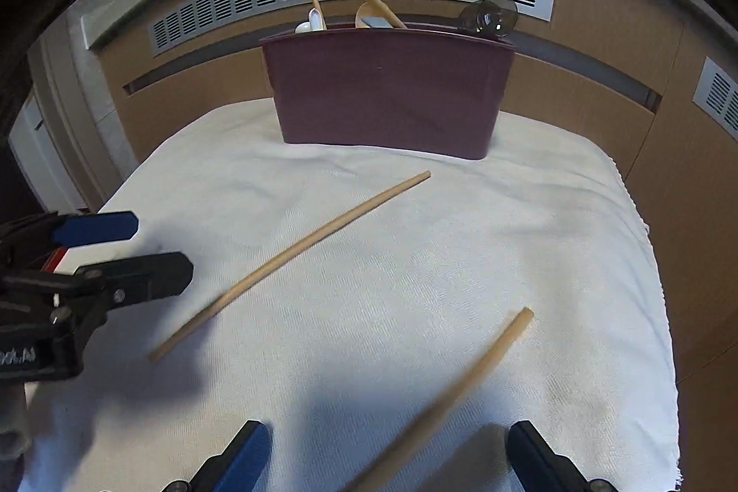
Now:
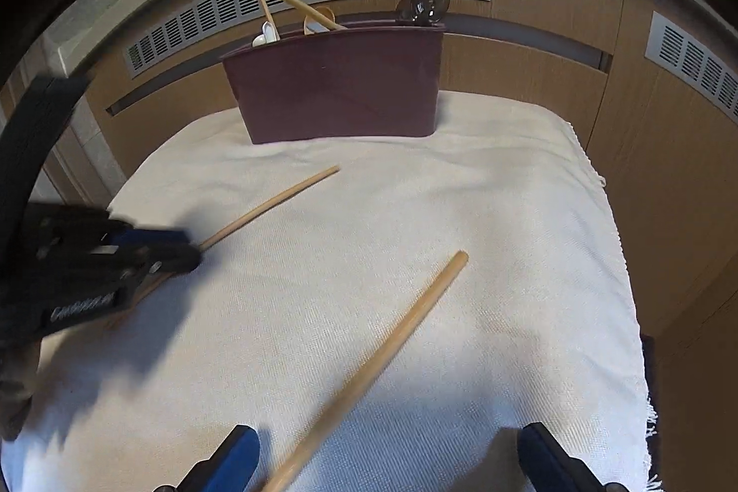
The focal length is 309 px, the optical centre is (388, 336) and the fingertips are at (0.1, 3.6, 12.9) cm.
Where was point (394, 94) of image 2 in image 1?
[453, 111]
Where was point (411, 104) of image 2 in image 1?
[470, 123]
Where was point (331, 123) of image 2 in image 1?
[377, 131]
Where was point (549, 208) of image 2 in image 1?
[609, 263]
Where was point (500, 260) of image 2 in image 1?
[564, 320]
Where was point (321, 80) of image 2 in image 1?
[374, 83]
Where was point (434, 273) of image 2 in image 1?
[499, 330]
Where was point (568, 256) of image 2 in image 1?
[626, 320]
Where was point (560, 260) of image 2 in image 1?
[620, 324]
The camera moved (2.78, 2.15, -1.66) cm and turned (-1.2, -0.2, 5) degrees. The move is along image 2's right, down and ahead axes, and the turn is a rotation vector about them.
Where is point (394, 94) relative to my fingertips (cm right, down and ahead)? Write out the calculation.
Same point in image 1: (453, 111)
Lens distortion: too large to triangulate
Depth ≈ 19.0 cm
Right of the camera ≈ 0.5 cm
Down from the camera ≈ -19.4 cm
From the fingertips = (right, down, depth) - fingertips = (0.5, -19.4, 19.0) - (0.1, 3.6, 12.9) = (0.4, -23.0, 6.1) cm
Is that point where the fingertips would close? no
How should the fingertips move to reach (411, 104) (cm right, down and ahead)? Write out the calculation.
Same point in image 1: (470, 123)
Lens distortion: too large to triangulate
Depth ≈ 19.7 cm
Right of the camera ≈ 1.8 cm
Down from the camera ≈ -18.9 cm
From the fingertips = (right, down, depth) - fingertips = (1.8, -18.9, 19.7) - (0.1, 3.6, 12.9) = (1.7, -22.5, 6.8) cm
Is that point where the fingertips would close? no
